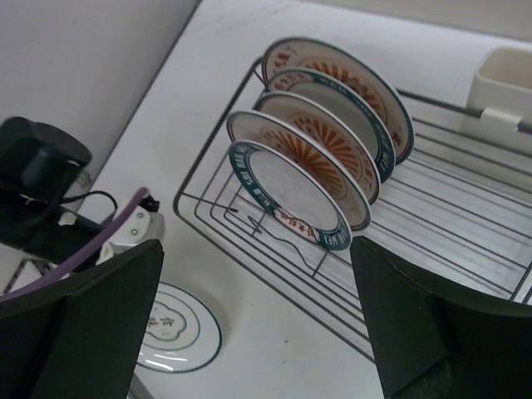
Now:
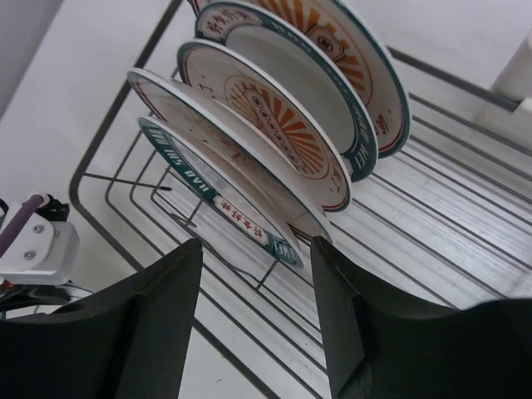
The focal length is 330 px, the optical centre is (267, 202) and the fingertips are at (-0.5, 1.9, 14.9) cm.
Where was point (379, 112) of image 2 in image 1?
[393, 130]
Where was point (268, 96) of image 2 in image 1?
[318, 124]
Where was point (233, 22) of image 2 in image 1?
[293, 82]
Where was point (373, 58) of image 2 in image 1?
[385, 94]
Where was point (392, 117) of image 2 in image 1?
[402, 132]
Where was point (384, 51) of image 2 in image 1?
[390, 88]
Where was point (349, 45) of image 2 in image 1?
[369, 88]
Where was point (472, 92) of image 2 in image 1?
[453, 110]
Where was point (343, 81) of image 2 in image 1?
[368, 107]
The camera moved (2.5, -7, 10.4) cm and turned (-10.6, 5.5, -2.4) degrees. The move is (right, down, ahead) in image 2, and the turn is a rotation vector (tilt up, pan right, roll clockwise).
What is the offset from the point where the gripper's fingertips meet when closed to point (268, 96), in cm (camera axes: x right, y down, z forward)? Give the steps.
Same point in image 1: (318, 124)
Lens distortion: small
With the camera's turn undone = (318, 124) rotated by (10.6, -5.5, 2.4) degrees = (293, 59)
Parallax in y = 59 - 96 = -37 px
Pixels from centre = 59 - 202 = -143 px
Depth = (focal length * move down - pixels from centre * move ahead) / parallax = (330 * (-7) - (-143) * 10.4) / (-37) = (-2310 - (-1487.2)) / (-37) = -822.8 / (-37) = 22.2 cm
Right of the camera = (x - centre x) * depth / focal length = (268 - 267) * 22.2 / 330 = 0.1 cm
Down from the camera = (y - centre y) * depth / focal length = (96 - 202) * 22.2 / 330 = -7.1 cm
From the fingertips = (right, down, depth) - fingertips = (0.1, -7.1, 22.2) - (-0.5, 1.9, 14.9) = (0.6, -9.0, 7.3) cm
Between the fingers? no
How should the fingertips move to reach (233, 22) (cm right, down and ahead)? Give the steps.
Same point in image 1: (293, 82)
Lens distortion: small
With the camera's turn undone = (293, 82) rotated by (10.6, -5.5, 2.4) degrees = (269, 8)
Parallax in x = 269 - 233 = 36 px
Pixels from centre = 269 - 267 = 2 px
Depth = (focal length * move right - pixels from centre * move ahead) / parallax = (330 * 2.5 - 2 * 10.4) / 36 = (825 - 20.8) / 36 = 804.2 / 36 = 22.3 cm
Right of the camera = (x - centre x) * depth / focal length = (233 - 267) * 22.3 / 330 = -2.3 cm
Down from the camera = (y - centre y) * depth / focal length = (22 - 202) * 22.3 / 330 = -12.2 cm
From the fingertips = (right, down, depth) - fingertips = (-2.3, -12.2, 22.3) - (-0.5, 1.9, 14.9) = (-1.8, -14.1, 7.4) cm
Between the fingers? no
